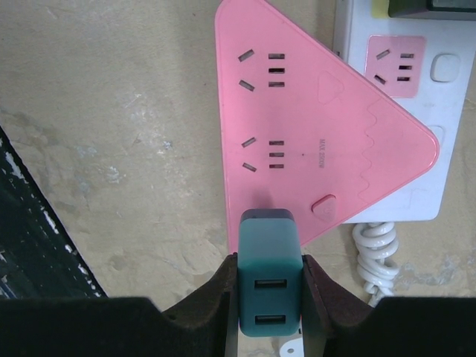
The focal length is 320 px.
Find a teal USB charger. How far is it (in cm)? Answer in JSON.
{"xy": [269, 252], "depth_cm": 11.4}
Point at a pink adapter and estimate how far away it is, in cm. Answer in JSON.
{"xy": [326, 146], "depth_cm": 16.0}
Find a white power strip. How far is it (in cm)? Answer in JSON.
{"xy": [451, 36], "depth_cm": 17.6}
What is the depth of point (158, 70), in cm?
19.8
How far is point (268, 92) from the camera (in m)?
0.152
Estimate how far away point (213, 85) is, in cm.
20.4
